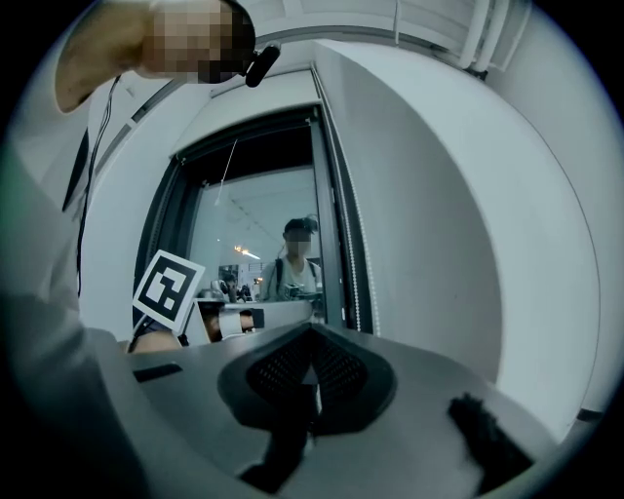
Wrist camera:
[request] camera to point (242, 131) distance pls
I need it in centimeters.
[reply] 48 centimeters.
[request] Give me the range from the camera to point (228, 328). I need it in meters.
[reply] 0.12 meters.
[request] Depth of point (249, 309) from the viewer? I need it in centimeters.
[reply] 14 centimeters.
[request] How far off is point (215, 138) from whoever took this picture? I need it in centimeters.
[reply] 48 centimeters.
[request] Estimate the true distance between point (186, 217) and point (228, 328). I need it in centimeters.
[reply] 73 centimeters.
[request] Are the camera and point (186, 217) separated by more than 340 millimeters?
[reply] Yep.
